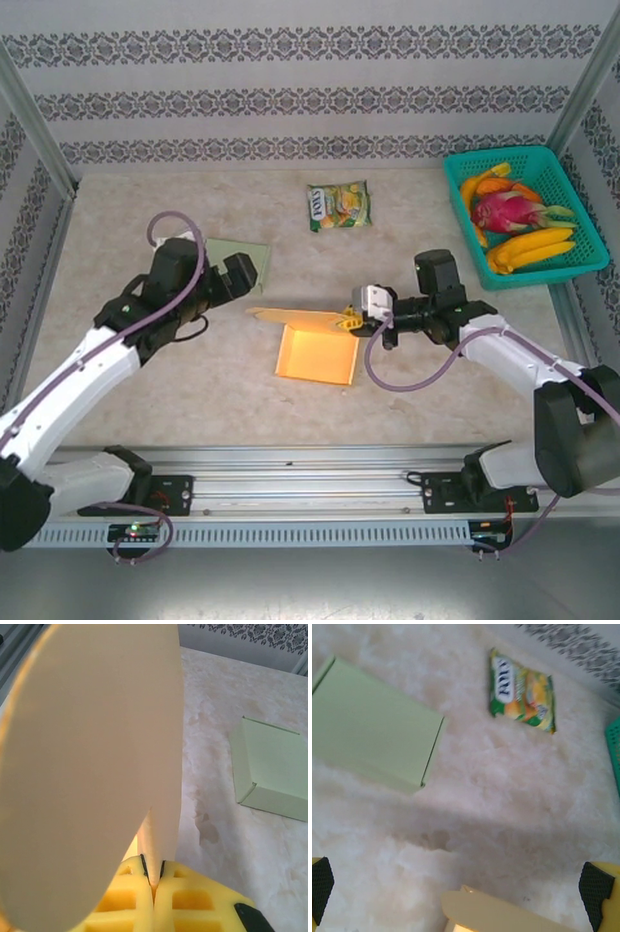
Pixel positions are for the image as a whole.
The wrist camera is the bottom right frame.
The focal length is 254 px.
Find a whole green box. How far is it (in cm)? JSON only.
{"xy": [364, 723], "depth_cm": 27.6}
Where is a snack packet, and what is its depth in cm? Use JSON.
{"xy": [522, 682], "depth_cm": 45.4}
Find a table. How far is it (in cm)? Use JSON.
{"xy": [510, 791], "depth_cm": 40.5}
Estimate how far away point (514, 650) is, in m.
0.52
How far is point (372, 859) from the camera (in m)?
0.28
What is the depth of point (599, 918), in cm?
8.3
